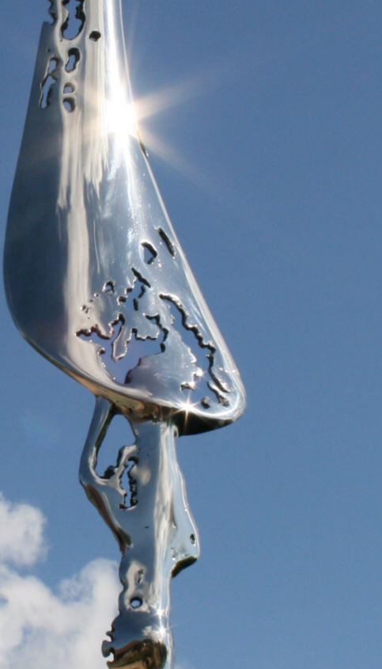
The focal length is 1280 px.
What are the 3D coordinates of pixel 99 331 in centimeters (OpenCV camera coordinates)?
(-27, -1, 380)

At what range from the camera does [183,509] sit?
12.2ft

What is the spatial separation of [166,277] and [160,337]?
28 centimetres

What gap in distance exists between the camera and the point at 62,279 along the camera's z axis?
384cm

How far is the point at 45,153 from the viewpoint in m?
4.08

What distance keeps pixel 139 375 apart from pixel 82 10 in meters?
1.43

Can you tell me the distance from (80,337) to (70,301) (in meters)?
0.12

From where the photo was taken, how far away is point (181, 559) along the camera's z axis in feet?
12.0

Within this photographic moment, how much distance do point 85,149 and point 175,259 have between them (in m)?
0.47

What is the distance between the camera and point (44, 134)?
4125mm

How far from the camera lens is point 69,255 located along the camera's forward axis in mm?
3883

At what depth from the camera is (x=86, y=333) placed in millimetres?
3781

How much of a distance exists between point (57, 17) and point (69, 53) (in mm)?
179

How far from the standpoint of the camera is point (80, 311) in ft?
12.5

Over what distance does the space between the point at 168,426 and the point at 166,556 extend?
0.42 m

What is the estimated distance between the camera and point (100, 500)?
3.67 meters

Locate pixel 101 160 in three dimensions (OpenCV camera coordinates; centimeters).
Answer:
(-29, -57, 416)

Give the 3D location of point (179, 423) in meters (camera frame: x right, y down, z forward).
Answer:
(-0.04, 0.26, 3.87)
